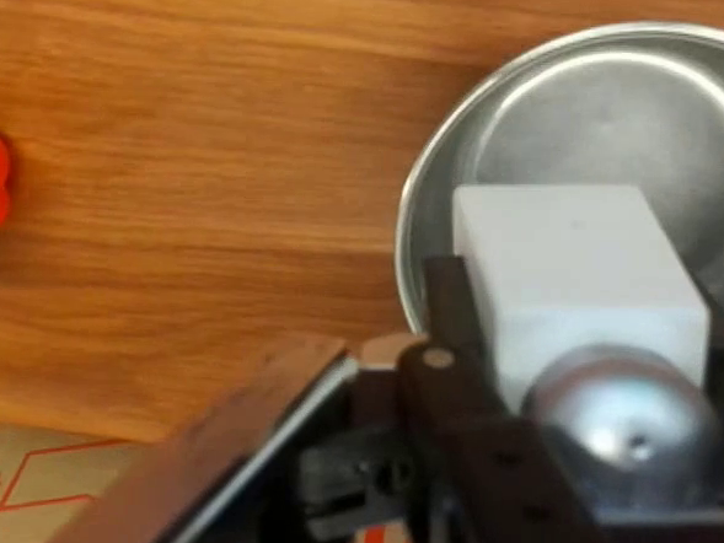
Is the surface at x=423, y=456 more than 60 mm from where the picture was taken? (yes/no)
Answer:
yes
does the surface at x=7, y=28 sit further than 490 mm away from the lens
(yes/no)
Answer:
no
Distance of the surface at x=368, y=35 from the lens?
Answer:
~253 mm
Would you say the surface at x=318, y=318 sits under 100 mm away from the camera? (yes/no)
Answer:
no
